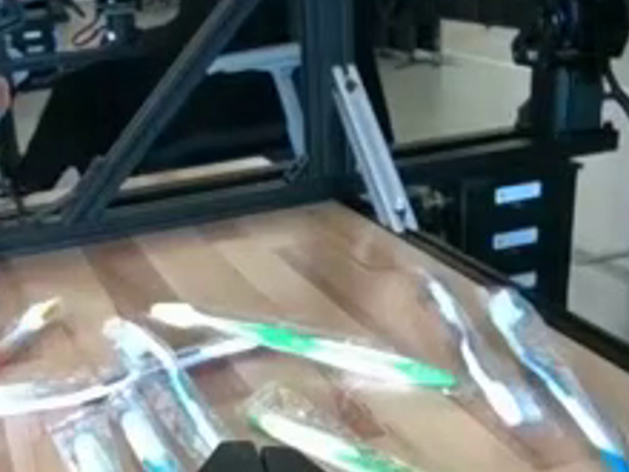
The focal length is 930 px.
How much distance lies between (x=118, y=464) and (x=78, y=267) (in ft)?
0.98

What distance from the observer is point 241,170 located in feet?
2.83

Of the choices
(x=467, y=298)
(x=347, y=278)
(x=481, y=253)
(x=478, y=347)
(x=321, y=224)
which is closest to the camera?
(x=478, y=347)

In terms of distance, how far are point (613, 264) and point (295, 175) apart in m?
2.01

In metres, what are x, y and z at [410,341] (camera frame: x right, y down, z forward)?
(0.054, 0.063, 0.552)

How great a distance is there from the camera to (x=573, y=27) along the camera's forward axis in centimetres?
85.9

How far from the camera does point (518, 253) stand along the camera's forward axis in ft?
2.98

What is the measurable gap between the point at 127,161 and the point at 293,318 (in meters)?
0.25

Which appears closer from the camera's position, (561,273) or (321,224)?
(321,224)

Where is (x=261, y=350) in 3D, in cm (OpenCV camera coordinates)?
(-3.2, 6.7, 54.3)

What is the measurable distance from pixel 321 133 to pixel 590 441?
16.98 inches

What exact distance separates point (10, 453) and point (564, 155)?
0.62 meters

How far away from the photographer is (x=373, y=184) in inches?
30.33

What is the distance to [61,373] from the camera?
1.721 ft

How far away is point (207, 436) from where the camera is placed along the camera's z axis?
1.447ft

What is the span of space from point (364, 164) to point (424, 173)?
3.58 inches

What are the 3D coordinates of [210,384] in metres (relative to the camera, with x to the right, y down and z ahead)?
(-0.058, 0.082, 0.505)

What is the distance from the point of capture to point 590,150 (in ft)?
3.00

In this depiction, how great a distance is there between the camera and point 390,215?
2.472 ft

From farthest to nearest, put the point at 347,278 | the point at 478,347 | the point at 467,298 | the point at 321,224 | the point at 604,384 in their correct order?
the point at 321,224, the point at 347,278, the point at 467,298, the point at 478,347, the point at 604,384

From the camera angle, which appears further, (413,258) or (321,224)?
(321,224)

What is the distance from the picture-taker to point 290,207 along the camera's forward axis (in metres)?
0.82

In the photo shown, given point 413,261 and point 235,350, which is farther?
point 413,261
